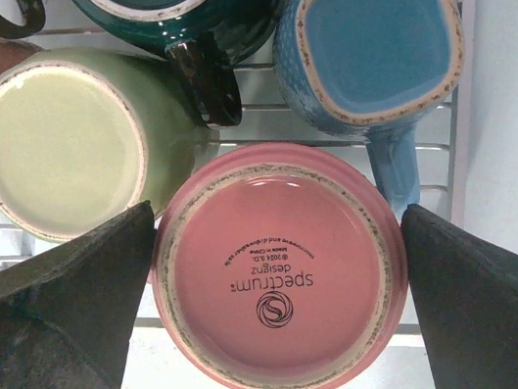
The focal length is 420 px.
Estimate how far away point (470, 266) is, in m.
0.096
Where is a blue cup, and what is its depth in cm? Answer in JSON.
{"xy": [372, 36], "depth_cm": 13.5}
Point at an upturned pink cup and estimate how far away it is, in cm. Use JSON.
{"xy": [278, 271], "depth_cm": 13.0}
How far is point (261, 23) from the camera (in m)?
0.203
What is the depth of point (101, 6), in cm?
15.6
